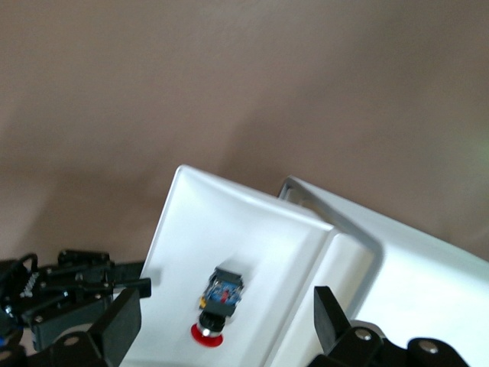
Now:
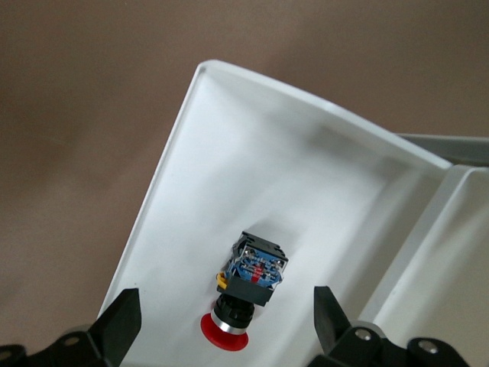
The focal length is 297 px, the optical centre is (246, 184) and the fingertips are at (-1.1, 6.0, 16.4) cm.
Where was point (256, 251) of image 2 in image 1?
[223, 282]
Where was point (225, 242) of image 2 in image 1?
[205, 275]
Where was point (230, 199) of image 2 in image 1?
[206, 246]
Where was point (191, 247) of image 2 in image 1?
[182, 280]
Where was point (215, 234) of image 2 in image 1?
[198, 270]
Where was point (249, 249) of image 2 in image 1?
[218, 281]
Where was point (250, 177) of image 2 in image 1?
[218, 232]
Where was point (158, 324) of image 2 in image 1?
[162, 332]
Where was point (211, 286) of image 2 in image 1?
[196, 305]
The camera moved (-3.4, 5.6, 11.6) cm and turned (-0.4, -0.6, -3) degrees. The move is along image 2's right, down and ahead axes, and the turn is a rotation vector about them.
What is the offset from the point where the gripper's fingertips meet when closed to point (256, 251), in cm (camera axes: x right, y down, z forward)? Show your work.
In image 1: (223, 282)
Lens distortion: small
With the camera's turn undone = (223, 282) rotated by (0.4, 0.6, 3) degrees = (221, 278)
Disparity in x = 221 - 256 = -35 px
Pixels from centre = 221 - 246 = -25 px
Depth = (focal length * move right - pixels from centre * move ahead) / disparity = (297 * (-3.4) - (-25) * 11.6) / (-35) = (-1009.8 - (-290)) / (-35) = -719.8 / (-35) = 20.6 cm
Right of the camera = (x - centre x) * depth / focal length = (256 - 246) * 20.6 / 297 = 0.7 cm
Down from the camera = (y - centre y) * depth / focal length = (251 - 184) * 20.6 / 297 = 4.6 cm
Offset = (right, down, depth) - fingertips = (0.7, 4.6, 20.6) - (-1.1, 6.0, 16.4) = (1.8, -1.4, 4.2) cm
If I closed now, would that point be between the fingertips? no
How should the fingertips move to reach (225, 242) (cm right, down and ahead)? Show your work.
In image 1: (205, 275)
Lens distortion: small
With the camera's turn undone = (205, 275) rotated by (0.4, 0.6, 3) degrees = (204, 270)
Disparity in y = 270 - 242 = 28 px
Pixels from centre = 270 - 184 = 86 px
Depth = (focal length * move down - pixels from centre * move ahead) / disparity = (297 * 5.6 - 86 * 11.6) / 28 = (1663.2 - 997.6) / 28 = 665.6 / 28 = 23.8 cm
Right of the camera = (x - centre x) * depth / focal length = (225 - 246) * 23.8 / 297 = -1.7 cm
Down from the camera = (y - centre y) * depth / focal length = (242 - 184) * 23.8 / 297 = 4.6 cm
Offset = (right, down, depth) - fingertips = (-1.7, 4.6, 23.8) - (-1.1, 6.0, 16.4) = (-0.6, -1.4, 7.4) cm
If I closed now, would that point be between the fingertips? no
